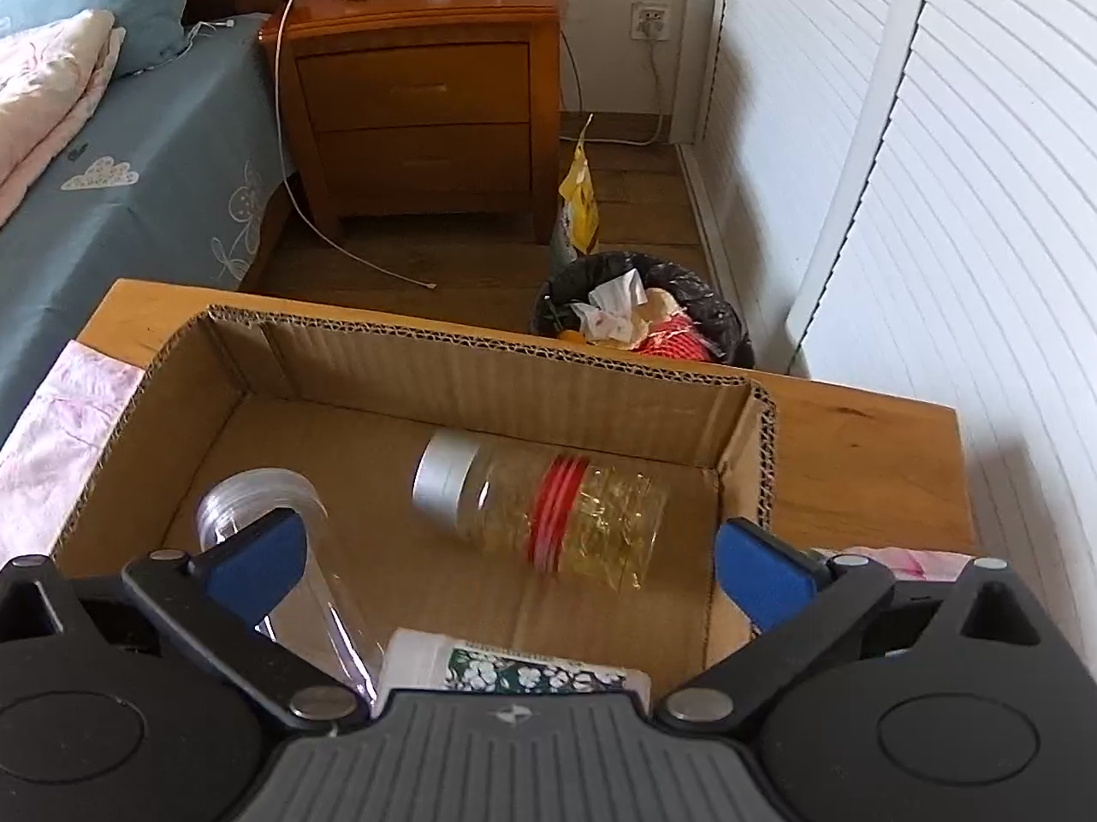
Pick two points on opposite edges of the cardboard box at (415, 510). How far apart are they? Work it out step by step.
Real span ≈ 12.1 cm
Opposite edges: (395, 628), (448, 332)
Span in pixels = √((448 − 395)² + (628 − 332)²) = 301 px
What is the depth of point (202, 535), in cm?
21.8
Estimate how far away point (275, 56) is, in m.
0.85
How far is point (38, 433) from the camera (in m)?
0.32
